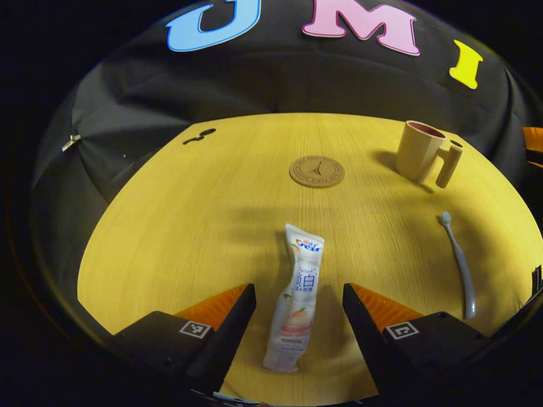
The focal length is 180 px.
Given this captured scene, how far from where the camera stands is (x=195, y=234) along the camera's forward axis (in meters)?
0.223

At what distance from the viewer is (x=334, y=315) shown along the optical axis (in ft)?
0.426

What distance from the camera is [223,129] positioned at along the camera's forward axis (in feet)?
1.621

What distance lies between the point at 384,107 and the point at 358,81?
141 mm

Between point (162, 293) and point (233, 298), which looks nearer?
point (233, 298)

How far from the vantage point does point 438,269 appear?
13.1cm

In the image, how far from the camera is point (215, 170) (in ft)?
1.070

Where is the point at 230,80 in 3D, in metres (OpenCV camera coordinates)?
(-0.152, -0.439, 0.440)

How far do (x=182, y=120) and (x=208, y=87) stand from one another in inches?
7.47

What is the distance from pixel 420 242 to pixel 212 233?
266 mm

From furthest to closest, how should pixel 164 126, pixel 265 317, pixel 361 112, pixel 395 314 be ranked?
pixel 164 126, pixel 361 112, pixel 265 317, pixel 395 314

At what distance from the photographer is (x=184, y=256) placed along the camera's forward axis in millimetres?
200

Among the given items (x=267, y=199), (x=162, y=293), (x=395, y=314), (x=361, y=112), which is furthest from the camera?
(x=361, y=112)

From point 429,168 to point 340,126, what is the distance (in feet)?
0.953

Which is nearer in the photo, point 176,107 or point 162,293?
point 162,293

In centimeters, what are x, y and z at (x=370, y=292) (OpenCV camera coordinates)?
(7.4, 7.9, 10.9)

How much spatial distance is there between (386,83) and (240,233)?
61.7cm

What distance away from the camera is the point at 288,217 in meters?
0.226

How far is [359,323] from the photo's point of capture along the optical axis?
83 mm

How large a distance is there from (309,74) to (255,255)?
1.817ft

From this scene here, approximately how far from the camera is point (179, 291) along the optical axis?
0.165m

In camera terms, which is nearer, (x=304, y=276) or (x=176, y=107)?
(x=304, y=276)

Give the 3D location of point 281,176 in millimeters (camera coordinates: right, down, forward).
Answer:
(15, -49, 289)
